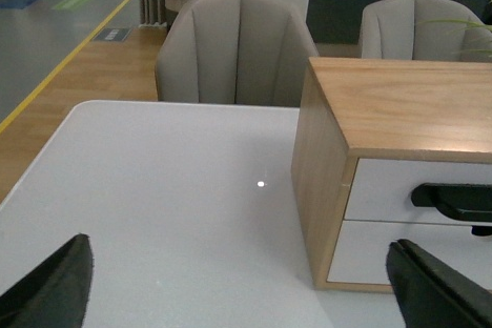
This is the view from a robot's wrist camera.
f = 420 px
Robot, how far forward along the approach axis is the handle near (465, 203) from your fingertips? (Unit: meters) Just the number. 0.258
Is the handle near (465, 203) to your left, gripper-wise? Nope.
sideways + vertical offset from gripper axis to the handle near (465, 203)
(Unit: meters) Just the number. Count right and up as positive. 0.254, -0.171
